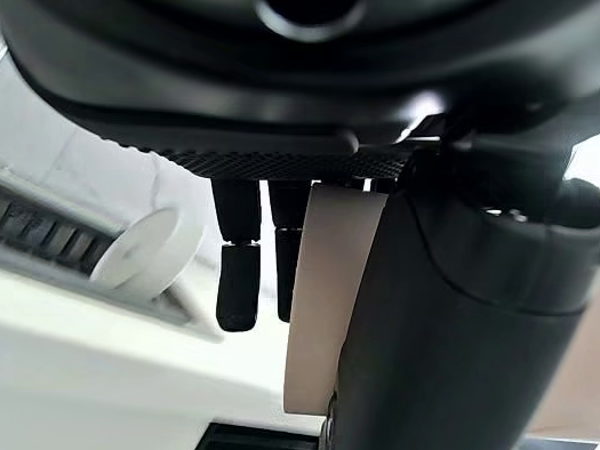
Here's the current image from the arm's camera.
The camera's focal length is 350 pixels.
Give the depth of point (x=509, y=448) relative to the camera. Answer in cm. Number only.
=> 5.9
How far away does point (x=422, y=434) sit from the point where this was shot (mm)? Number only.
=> 61
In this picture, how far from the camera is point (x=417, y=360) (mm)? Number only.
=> 59
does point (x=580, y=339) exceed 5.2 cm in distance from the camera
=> Yes
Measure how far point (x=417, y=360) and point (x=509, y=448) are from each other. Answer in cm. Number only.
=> 2.5
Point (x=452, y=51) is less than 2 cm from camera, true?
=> No
